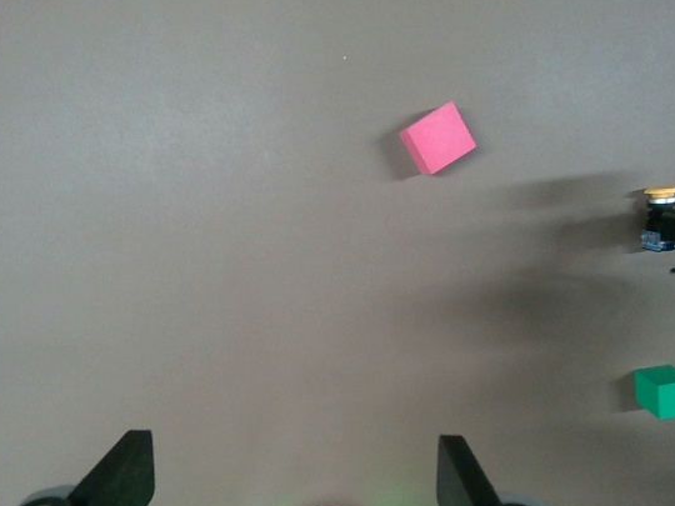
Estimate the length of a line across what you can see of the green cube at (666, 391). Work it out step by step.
True size: about 7.2 cm
Opposite edges: (666, 365), (666, 417)
Size in pixels = 417 - 365 = 52 px
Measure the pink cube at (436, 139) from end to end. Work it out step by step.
True size: about 6.7 cm
Opposite edges: (413, 155), (464, 122)
Size in pixels = sqrt((464 - 413)^2 + (155 - 122)^2) = 61 px
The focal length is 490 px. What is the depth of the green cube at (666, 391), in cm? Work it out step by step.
Distance = focal length * true size / size in pixels = 490 * 7.2 / 52 = 67.8 cm
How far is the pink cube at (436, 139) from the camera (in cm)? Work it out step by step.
Distance = focal length * true size / size in pixels = 490 * 6.7 / 61 = 53.8 cm
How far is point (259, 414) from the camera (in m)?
0.686
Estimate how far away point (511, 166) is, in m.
0.610
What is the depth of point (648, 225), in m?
0.608
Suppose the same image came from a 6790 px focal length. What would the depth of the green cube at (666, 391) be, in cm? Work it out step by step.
Distance = focal length * true size / size in pixels = 6790 * 7.2 / 52 = 940.2 cm
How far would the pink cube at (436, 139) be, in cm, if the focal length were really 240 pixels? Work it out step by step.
Distance = focal length * true size / size in pixels = 240 * 6.7 / 61 = 26.4 cm
